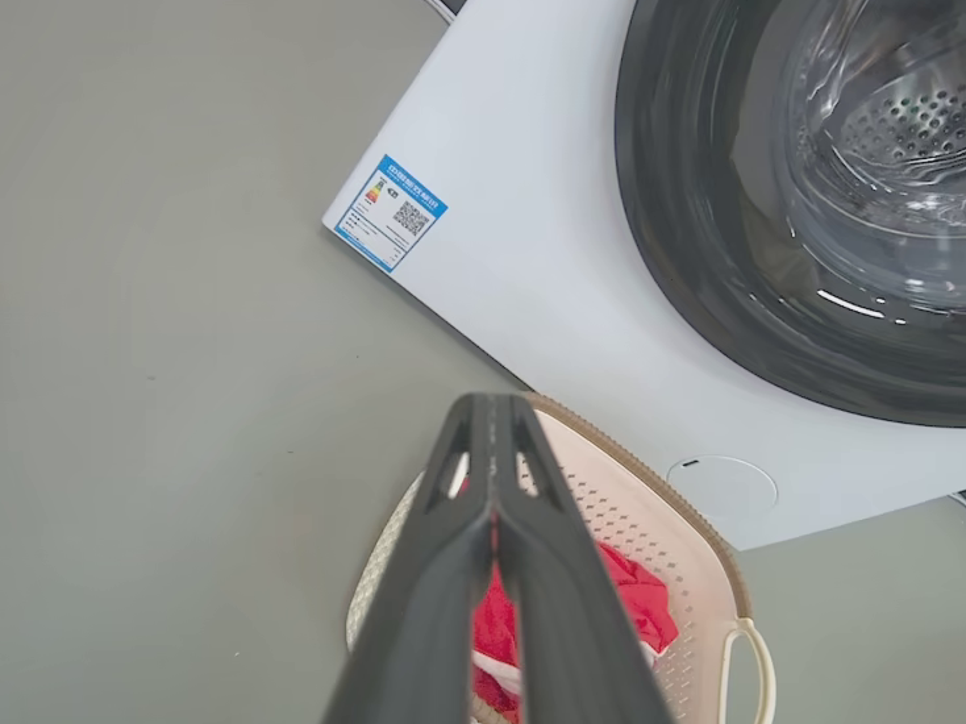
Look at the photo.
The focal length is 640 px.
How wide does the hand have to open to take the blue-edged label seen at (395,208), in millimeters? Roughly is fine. 65
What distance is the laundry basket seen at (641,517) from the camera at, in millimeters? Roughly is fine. 544
